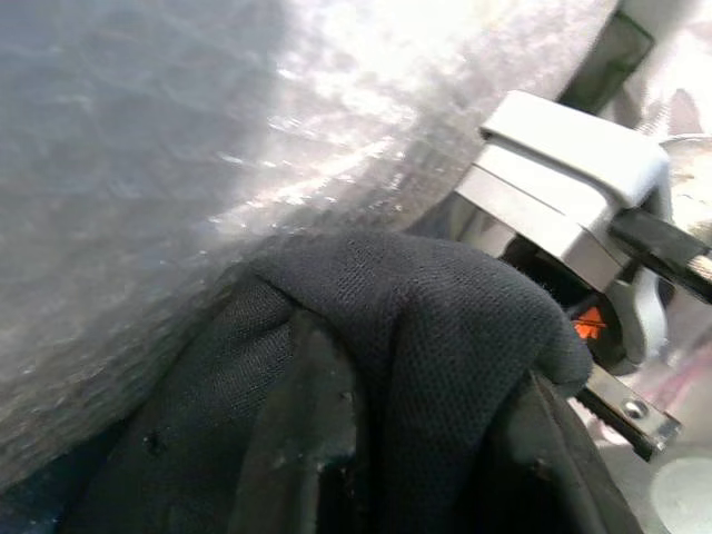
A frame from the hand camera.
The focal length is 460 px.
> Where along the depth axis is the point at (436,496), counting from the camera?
6.2 cm
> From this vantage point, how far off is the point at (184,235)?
8.3 cm
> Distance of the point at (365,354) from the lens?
7.6 cm
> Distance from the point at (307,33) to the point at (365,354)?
5.3 cm
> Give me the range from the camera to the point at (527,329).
6.9 cm
